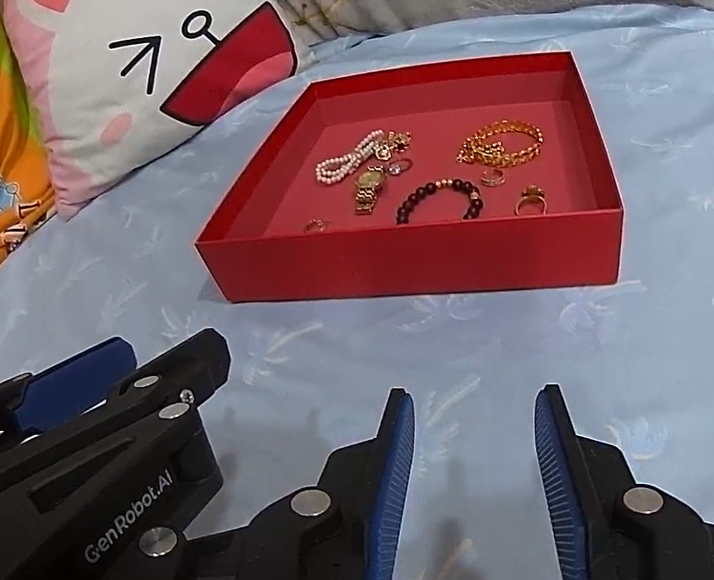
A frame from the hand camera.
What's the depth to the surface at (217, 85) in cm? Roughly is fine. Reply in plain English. Looking through the camera, the surface at (217, 85) is about 55 cm away.
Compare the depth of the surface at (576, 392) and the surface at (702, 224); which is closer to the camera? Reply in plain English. When the surface at (576, 392) and the surface at (702, 224) are compared by distance to the camera, the closer is the surface at (576, 392).
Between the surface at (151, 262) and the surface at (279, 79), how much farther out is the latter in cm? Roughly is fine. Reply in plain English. Along the optical axis, the surface at (279, 79) lies beyond the surface at (151, 262) by 19 cm.
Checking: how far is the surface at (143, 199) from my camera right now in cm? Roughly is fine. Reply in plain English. The estimated depth of the surface at (143, 199) from the camera is 50 cm.
